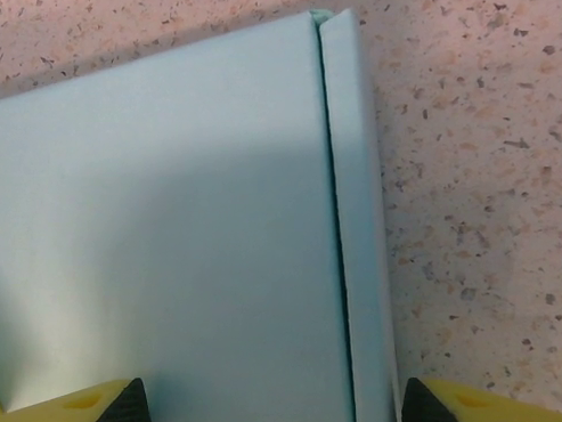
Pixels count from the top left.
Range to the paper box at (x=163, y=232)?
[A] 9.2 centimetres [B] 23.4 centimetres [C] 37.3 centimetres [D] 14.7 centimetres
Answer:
[A] 9.2 centimetres
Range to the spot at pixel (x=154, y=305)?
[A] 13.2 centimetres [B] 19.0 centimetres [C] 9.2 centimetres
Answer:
[C] 9.2 centimetres
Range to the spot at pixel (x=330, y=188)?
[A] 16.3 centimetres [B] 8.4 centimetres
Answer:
[B] 8.4 centimetres
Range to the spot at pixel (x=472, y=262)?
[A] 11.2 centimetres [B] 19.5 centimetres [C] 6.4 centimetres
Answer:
[A] 11.2 centimetres
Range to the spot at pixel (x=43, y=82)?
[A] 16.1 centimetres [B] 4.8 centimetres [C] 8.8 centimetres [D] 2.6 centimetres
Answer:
[A] 16.1 centimetres
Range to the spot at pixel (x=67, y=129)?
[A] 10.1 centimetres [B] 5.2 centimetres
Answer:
[A] 10.1 centimetres
